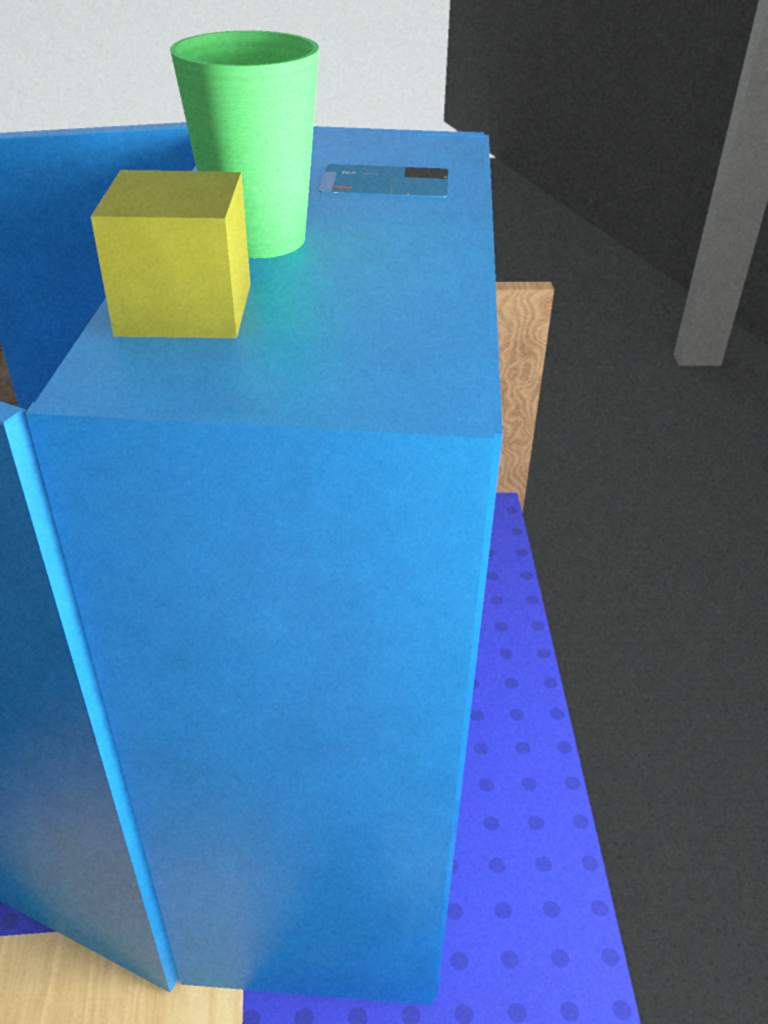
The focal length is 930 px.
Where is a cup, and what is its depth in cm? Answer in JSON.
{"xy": [254, 124], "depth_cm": 48.1}
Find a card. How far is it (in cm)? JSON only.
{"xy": [385, 180], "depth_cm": 63.5}
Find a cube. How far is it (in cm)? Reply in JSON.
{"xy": [173, 253], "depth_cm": 43.4}
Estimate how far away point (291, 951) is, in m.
0.70
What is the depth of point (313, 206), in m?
0.60
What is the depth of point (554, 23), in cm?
378.7
